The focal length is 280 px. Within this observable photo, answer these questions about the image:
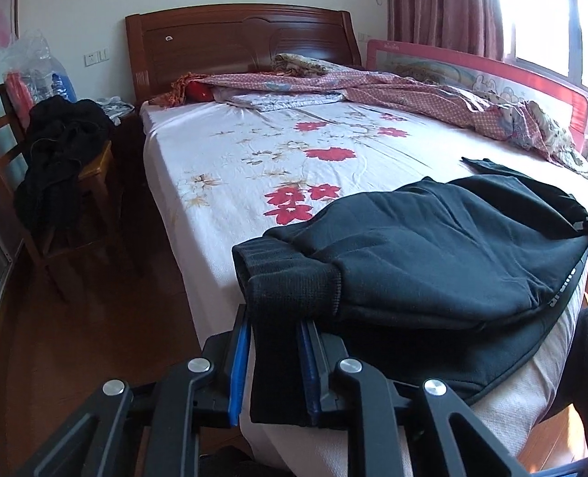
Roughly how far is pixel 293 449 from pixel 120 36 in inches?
81.33

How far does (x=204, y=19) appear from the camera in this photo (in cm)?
137.6

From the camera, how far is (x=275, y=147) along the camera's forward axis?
1.921ft

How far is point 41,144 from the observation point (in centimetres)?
55.2

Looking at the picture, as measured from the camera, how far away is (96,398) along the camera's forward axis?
5.5 centimetres

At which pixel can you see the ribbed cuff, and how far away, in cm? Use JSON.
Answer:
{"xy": [289, 295], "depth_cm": 11.0}

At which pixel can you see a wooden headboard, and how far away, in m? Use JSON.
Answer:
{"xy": [238, 45], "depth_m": 1.585}

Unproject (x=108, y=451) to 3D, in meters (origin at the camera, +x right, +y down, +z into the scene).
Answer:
(-0.041, 0.049, 0.039)

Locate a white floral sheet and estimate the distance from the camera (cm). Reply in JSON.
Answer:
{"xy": [271, 153], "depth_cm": 55.1}

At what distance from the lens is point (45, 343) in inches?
25.72

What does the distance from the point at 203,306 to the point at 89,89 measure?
1.861 m

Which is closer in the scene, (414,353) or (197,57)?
(414,353)

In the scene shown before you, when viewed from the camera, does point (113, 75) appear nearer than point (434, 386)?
No

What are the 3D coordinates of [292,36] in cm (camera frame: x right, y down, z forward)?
(2.4, -154.4, 173.3)

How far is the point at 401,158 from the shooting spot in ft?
1.827

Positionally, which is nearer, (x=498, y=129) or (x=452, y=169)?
(x=452, y=169)

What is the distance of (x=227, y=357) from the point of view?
0.274 ft

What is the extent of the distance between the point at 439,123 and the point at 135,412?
1.151 meters

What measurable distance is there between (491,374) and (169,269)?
1.052 meters

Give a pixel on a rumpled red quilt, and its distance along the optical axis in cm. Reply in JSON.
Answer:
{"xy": [430, 94], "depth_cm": 97.5}

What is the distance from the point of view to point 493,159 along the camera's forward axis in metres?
0.626
